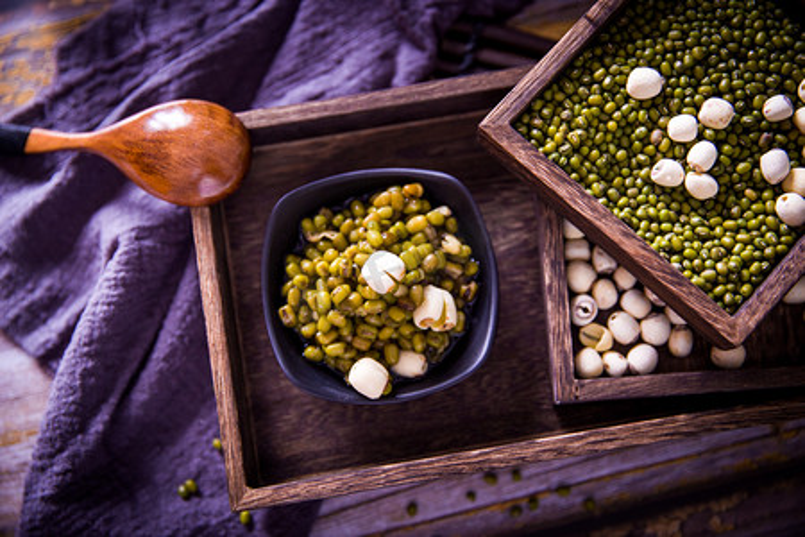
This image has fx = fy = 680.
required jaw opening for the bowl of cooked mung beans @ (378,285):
9.8 centimetres
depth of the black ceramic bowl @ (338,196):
27.3 centimetres
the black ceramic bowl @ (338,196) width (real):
9.4 centimetres
